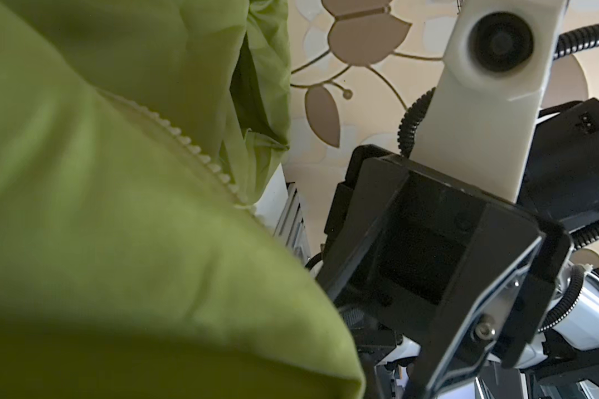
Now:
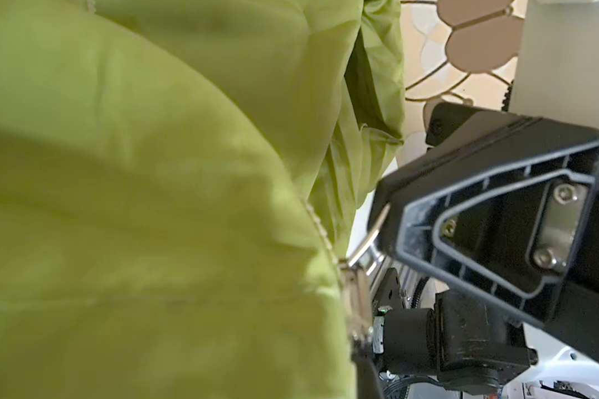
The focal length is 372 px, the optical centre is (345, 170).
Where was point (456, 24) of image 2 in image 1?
[338, 15]
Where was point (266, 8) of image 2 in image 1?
[134, 10]
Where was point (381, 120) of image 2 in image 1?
[267, 125]
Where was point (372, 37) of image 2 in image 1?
[258, 38]
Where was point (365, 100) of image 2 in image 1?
[249, 104]
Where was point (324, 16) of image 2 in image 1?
[205, 19]
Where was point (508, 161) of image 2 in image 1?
moved
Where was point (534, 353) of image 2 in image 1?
[400, 336]
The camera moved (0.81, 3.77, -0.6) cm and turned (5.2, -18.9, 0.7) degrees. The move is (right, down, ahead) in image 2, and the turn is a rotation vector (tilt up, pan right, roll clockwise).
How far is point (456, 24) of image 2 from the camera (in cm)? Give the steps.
Same point in image 1: (338, 15)
Lens distortion: small, but non-square pixels can throw off triangulation
Estimated depth ~ 59.8 cm
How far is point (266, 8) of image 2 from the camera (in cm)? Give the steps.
Same point in image 1: (134, 10)
Lens distortion: small, but non-square pixels can throw off triangulation
Estimated depth ~ 24.1 cm
